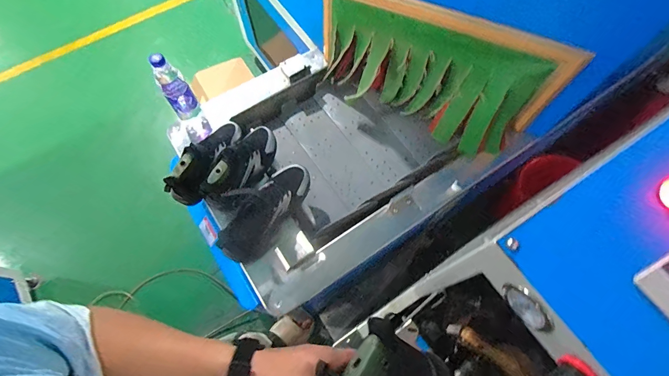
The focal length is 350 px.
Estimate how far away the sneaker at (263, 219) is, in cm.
84.2
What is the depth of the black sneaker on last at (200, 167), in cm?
87.9
